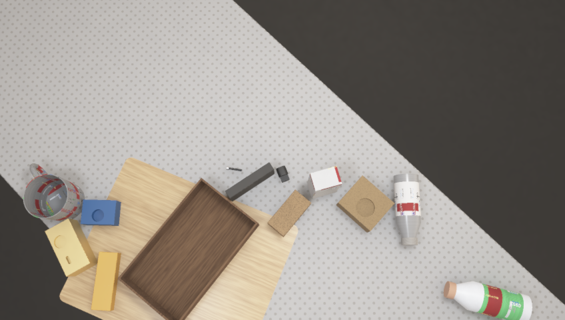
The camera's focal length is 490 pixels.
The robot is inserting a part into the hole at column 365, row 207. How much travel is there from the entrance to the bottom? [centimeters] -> 0.6
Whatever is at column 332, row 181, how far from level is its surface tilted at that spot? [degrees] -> 0
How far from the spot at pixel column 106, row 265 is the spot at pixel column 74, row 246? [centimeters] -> 6.8
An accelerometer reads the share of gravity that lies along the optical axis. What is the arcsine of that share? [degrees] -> 78
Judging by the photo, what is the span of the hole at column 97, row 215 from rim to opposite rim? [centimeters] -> 2.3
